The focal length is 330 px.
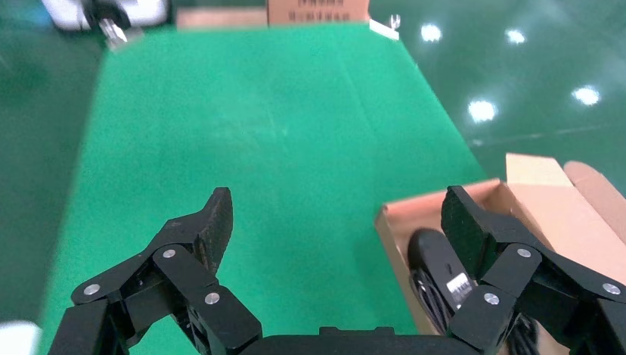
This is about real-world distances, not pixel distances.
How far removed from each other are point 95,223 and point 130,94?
0.803 ft

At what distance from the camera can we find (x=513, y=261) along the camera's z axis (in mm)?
94

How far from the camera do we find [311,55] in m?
0.654

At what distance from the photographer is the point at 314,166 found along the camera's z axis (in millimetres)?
489

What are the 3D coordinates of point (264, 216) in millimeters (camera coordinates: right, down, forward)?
(-62, 51, 431)

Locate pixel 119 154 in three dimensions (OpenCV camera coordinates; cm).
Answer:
(-27.7, -3.4, 47.5)

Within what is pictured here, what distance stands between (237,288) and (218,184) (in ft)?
0.489

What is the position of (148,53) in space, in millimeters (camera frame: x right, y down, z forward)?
(-305, -230, 616)

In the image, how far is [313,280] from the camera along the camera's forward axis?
1.258ft

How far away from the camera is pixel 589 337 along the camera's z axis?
0.275 feet

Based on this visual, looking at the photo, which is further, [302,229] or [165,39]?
[165,39]

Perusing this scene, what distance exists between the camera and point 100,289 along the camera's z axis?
87 millimetres

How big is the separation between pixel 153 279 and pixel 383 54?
2.219 feet

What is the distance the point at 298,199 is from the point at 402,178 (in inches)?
6.31

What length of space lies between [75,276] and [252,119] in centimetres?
31.3

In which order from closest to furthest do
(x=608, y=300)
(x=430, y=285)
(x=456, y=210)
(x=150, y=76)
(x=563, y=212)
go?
1. (x=608, y=300)
2. (x=456, y=210)
3. (x=430, y=285)
4. (x=563, y=212)
5. (x=150, y=76)

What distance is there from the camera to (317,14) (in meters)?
1.400

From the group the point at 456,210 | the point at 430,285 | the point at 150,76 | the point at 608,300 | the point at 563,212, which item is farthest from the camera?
the point at 150,76

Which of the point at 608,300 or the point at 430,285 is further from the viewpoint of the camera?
the point at 430,285

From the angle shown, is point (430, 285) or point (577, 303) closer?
point (577, 303)

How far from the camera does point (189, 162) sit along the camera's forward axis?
0.474m

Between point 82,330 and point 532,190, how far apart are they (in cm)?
51.8

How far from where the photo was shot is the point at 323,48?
0.671 meters
